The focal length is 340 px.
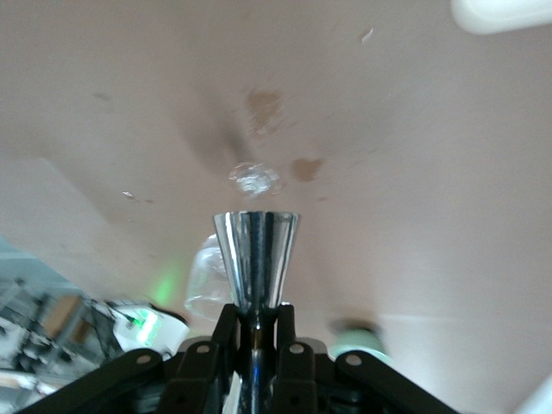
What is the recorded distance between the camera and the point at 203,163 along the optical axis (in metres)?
0.460

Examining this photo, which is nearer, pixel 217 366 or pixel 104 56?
pixel 217 366

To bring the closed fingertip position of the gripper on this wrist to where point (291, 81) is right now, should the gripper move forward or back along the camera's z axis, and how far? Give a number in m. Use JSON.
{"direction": "forward", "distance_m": 0.182}

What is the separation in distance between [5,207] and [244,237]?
2.323 feet

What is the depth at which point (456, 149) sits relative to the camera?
37.4 centimetres

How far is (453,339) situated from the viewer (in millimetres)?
748

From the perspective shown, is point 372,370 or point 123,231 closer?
point 372,370

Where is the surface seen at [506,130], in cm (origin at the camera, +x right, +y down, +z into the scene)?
(23.8, -8.4, 34.6)

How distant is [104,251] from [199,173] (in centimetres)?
37.3

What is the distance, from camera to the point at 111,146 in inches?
18.27

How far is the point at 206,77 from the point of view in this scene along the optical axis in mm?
360

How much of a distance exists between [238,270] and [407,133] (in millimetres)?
295

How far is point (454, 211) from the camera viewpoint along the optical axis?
0.448 m

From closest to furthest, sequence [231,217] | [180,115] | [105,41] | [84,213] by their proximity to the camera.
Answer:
1. [231,217]
2. [105,41]
3. [180,115]
4. [84,213]

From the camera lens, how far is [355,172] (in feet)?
1.394

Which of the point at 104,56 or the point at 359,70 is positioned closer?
the point at 359,70

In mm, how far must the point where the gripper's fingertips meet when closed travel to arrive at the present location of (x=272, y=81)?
271

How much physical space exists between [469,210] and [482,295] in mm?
240

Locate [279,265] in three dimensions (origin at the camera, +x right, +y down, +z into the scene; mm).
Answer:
(0, 24, 148)

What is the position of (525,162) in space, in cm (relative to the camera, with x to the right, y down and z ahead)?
(27.7, -5.4, 37.1)

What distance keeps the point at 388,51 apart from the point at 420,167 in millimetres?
151

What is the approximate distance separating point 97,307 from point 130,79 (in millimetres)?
833

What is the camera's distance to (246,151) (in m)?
0.430

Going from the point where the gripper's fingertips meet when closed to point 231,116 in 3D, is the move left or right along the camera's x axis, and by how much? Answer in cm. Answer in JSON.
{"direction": "left", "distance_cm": 4.5}

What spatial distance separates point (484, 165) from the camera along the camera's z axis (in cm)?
38.4

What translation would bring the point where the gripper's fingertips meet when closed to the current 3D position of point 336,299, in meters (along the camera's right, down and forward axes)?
(0.131, 0.123, 0.533)

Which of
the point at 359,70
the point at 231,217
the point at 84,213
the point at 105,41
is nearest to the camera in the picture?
the point at 231,217
